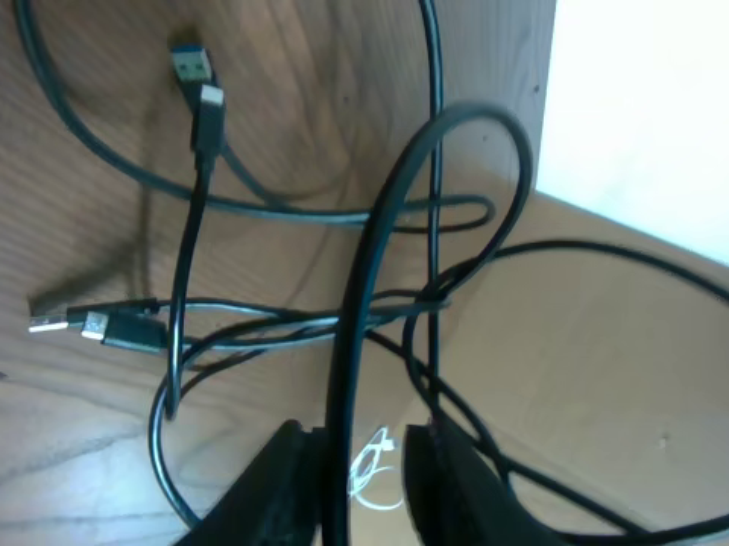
the spot at (193, 414) vs the spot at (234, 520) nearer: spot at (234, 520)
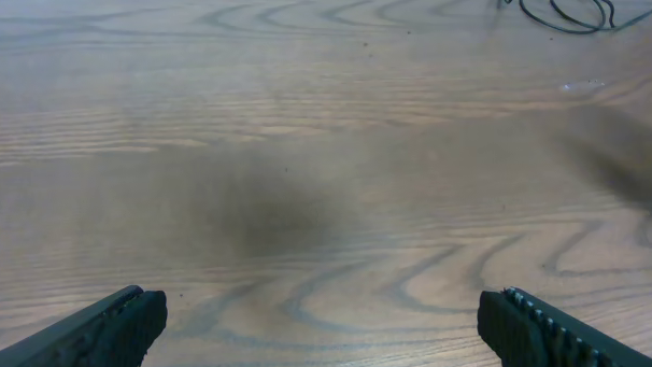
the spot at (78, 47) vs the spot at (135, 157) nearer: spot at (135, 157)
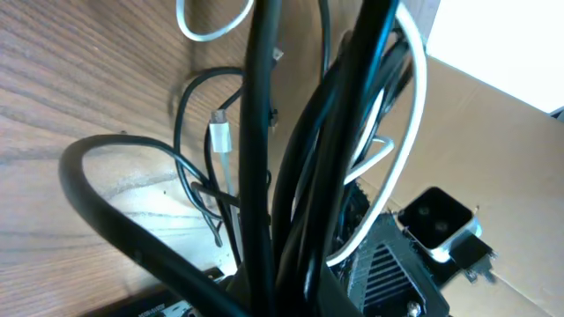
the spot at (100, 103) vs the spot at (217, 55) nearer: spot at (100, 103)
